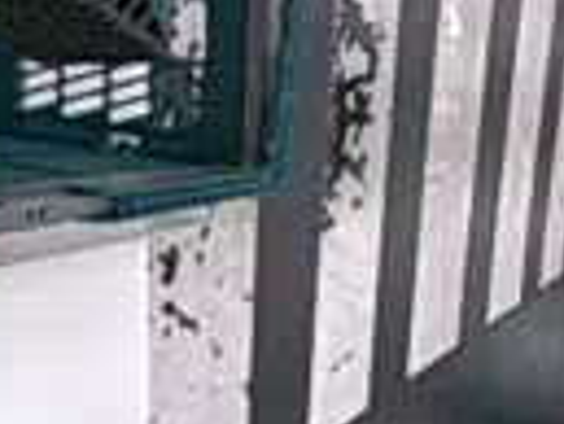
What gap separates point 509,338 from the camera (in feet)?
14.870

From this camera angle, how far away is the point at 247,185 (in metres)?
0.440

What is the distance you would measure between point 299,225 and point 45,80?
1.968 meters

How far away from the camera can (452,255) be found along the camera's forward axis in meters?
3.535

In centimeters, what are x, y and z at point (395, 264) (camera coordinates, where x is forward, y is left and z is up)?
(305.1, -36.5, -16.6)

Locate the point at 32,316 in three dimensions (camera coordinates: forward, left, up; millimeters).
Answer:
(568, 132, -60)

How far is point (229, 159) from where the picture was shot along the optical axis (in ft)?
1.539

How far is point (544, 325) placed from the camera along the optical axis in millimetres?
5259

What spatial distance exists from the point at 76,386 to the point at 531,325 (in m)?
4.610

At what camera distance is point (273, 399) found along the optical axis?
2462 millimetres

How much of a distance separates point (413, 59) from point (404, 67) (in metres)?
0.055

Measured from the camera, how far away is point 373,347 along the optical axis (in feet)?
9.896

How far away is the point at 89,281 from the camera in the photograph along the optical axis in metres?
0.607

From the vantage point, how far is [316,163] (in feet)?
8.237

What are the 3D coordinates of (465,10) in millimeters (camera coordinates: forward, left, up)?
(3308, -634, 691)
